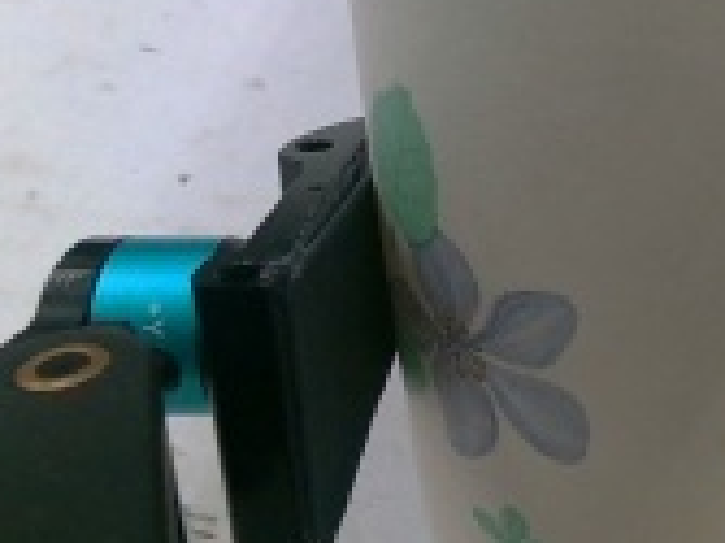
[INFO] the surface at [379, 453] distance from lens: 8.0 in
[INFO] the paper cup @ [675, 245] distance from lens: 2.7 in
[INFO] the surface at [197, 371] distance from lens: 3.3 in
[INFO] depth at the surface at [505, 323]: 3.1 in
[INFO] the surface at [453, 80] camera depth: 2.8 in
[INFO] the surface at [622, 197] depth (from camera): 2.7 in
[INFO] camera range to the surface at [271, 471]: 3.3 in
[INFO] range to the surface at [128, 388]: 2.8 in
